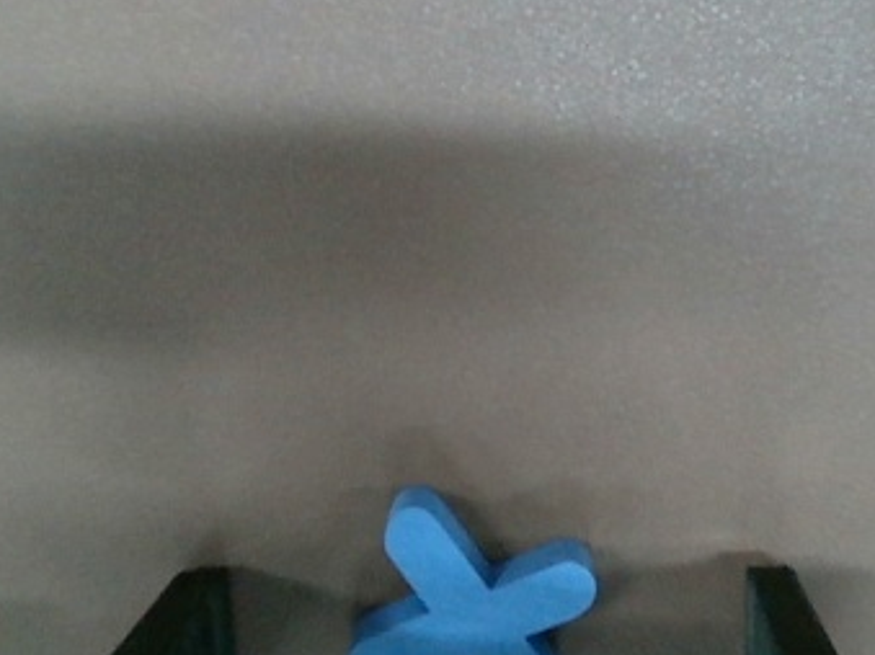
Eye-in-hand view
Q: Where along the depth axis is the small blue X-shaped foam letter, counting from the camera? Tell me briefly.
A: Estimated at 5.5 inches.
